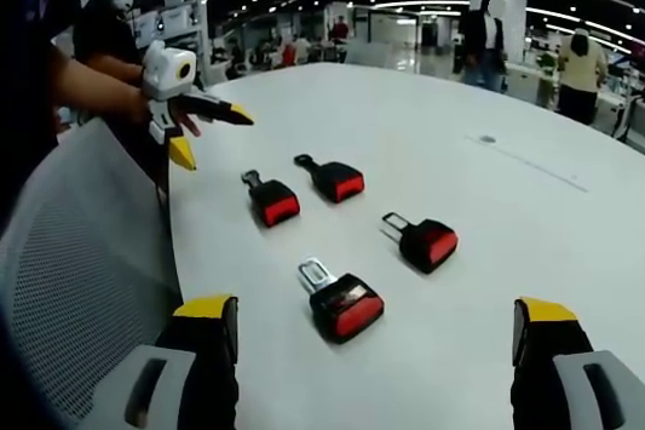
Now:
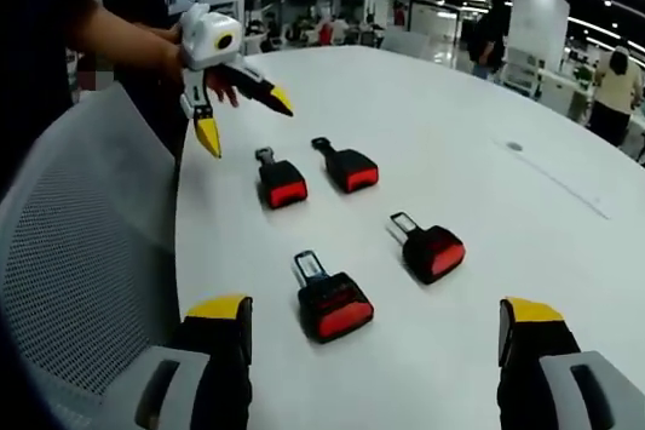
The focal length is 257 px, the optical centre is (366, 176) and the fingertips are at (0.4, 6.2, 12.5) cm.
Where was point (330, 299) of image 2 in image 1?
[341, 300]
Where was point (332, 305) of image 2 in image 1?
[344, 305]
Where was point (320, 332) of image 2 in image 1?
[337, 332]
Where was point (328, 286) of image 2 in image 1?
[336, 288]
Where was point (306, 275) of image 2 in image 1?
[313, 282]
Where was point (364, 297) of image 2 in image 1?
[373, 292]
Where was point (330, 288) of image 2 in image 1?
[339, 290]
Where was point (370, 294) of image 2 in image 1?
[378, 290]
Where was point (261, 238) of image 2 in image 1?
[262, 254]
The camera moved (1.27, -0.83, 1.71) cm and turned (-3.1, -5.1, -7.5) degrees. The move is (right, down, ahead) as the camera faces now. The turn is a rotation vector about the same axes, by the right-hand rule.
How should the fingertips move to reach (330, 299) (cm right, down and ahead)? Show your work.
Same point in image 1: (341, 300)
Lens distortion: small
Without the rotation = (341, 300) rotated by (3.1, 5.1, 7.5) degrees = (350, 280)
Disparity in x = 350 - 330 = 20 px
Pixels from centre = 350 - 366 = -16 px
Depth = (focal length * move right - pixels from centre * move ahead) / disparity = (257 * 1.27 - (-16) * 1.71) / 20 = (326.39 - (-27.36)) / 20 = 353.75 / 20 = 17.7 cm
Right of the camera ≈ -2.7 cm
Down from the camera ≈ 9.4 cm
From the fingertips = (right, down, depth) - fingertips = (-2.7, 9.4, 17.7) - (0.4, 6.2, 12.5) = (-3.1, 3.2, 5.2) cm
Between the fingers? no
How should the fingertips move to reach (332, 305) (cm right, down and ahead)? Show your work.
Same point in image 1: (344, 305)
Lens distortion: too large to triangulate
Depth by eye ≈ 17.4 cm
Right of the camera ≈ -2.6 cm
Down from the camera ≈ 9.7 cm
From the fingertips = (right, down, depth) - fingertips = (-2.6, 9.7, 17.4) - (0.4, 6.2, 12.5) = (-3.0, 3.5, 4.9) cm
Between the fingers? no
